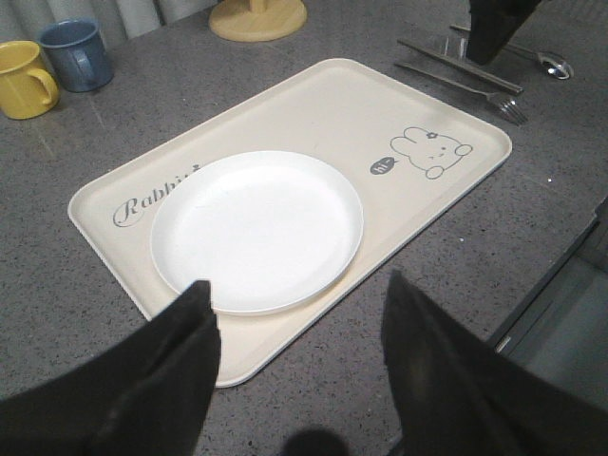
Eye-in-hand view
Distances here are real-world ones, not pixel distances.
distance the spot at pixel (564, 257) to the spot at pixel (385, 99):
0.26 m
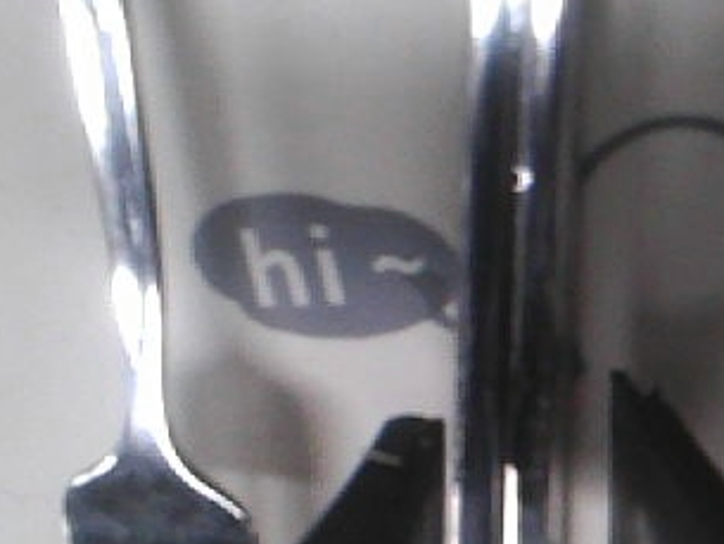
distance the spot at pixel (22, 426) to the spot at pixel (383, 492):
0.08 m
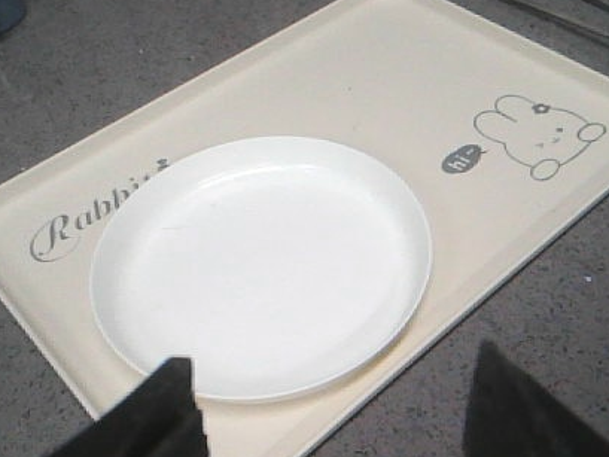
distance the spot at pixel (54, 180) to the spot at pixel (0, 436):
0.18 m
